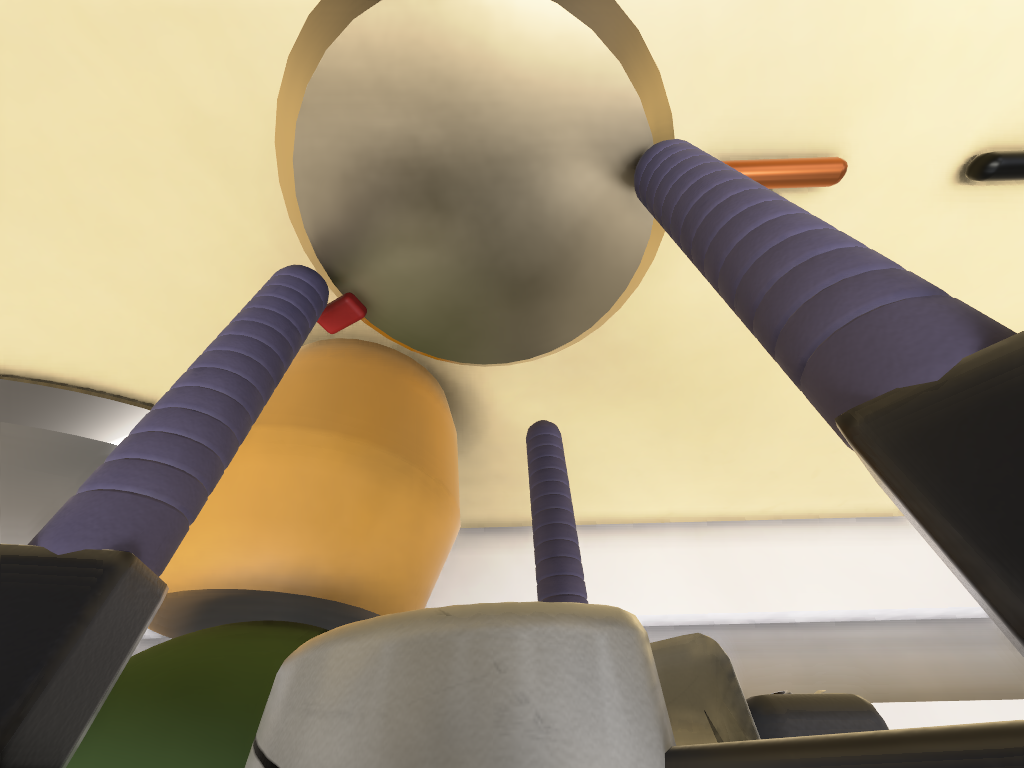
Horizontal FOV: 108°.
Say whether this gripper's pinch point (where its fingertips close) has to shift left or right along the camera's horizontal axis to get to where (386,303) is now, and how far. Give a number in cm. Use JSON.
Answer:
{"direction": "left", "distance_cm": 4.2}

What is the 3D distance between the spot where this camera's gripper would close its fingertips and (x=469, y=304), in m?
0.01

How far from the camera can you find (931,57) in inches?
7.82

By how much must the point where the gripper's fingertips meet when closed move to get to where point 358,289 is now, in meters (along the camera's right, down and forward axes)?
(-0.051, -0.008, -0.005)

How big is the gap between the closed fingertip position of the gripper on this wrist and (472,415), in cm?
25.8

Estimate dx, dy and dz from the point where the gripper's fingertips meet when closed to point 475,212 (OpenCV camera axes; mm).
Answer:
(-7, -28, -22)

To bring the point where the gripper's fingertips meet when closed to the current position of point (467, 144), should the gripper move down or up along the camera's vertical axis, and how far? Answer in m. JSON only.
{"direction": "up", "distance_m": 0.041}

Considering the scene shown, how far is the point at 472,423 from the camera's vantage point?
0.40 meters

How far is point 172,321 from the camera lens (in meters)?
0.30

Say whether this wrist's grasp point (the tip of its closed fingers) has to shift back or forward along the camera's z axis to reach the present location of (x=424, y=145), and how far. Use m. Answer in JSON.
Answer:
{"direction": "back", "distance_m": 0.035}

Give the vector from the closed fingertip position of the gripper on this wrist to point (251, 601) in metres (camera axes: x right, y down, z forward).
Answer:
(-0.131, 0.139, 0.054)

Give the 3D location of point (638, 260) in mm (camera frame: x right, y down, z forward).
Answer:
(44, -43, 128)

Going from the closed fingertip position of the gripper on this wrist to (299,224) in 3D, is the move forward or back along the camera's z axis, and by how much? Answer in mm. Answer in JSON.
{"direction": "back", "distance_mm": 18}

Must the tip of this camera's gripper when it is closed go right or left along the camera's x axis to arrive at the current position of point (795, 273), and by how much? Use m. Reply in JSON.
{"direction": "right", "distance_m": 0.041}

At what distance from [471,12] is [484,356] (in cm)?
10.2

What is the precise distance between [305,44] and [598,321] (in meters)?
0.12

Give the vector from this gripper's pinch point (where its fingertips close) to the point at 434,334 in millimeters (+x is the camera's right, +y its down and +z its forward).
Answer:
(-27, 6, 9)

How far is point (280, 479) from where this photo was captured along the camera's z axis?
20.2cm

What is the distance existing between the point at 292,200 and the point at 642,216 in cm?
11.0

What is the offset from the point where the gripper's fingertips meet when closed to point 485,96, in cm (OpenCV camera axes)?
(-0.3, -4.9, -4.2)
